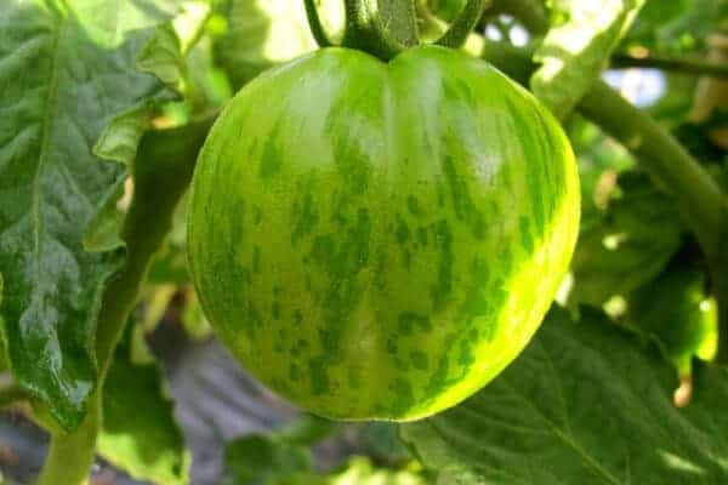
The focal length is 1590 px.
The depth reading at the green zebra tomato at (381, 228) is 24.0 centimetres.
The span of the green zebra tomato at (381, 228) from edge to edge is 6.1 centimetres.
